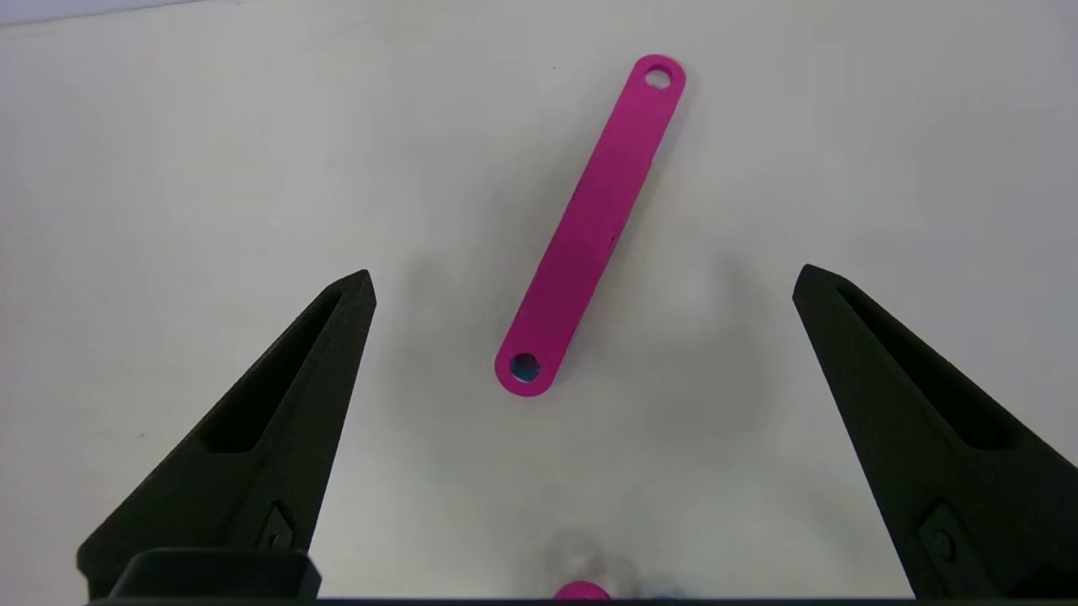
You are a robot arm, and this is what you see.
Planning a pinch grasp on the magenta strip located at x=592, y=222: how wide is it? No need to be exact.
About 2 centimetres.
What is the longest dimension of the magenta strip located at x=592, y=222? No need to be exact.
About 13 centimetres.
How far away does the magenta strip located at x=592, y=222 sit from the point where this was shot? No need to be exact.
About 18 centimetres.
